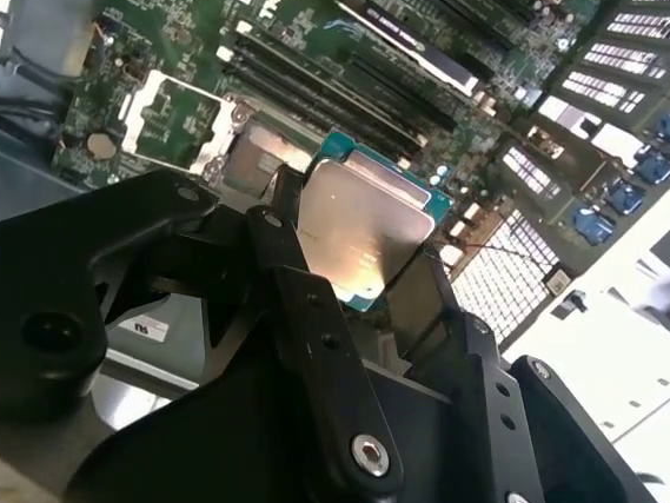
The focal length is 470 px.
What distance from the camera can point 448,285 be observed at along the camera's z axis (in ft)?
0.447

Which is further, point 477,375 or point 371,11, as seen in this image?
point 371,11

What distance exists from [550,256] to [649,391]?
36.8 centimetres

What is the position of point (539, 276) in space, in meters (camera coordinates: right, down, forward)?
(0.120, 0.014, 0.270)

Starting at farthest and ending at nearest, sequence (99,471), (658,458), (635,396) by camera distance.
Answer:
(658,458) → (635,396) → (99,471)

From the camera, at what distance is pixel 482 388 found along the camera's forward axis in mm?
88

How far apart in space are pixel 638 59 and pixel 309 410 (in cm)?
28.7

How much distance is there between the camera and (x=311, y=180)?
0.136 meters

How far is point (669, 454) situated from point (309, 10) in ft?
2.153

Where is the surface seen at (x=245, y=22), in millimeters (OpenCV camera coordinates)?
(-57, -146, 294)

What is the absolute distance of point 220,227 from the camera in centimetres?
10.9

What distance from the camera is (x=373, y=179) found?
136 mm

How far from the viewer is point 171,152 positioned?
1.145ft

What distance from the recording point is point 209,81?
325 mm

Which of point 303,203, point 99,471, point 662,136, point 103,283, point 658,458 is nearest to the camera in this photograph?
point 99,471

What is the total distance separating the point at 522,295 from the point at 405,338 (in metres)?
0.168

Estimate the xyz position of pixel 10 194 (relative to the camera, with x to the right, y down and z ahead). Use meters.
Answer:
(-0.250, -0.044, 0.357)

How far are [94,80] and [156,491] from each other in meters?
0.342

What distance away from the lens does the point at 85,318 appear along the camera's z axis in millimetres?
65

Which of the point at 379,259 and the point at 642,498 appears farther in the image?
the point at 379,259

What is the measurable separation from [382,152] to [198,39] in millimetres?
148

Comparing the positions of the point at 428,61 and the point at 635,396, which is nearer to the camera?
the point at 428,61

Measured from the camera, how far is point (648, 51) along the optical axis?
0.251 m
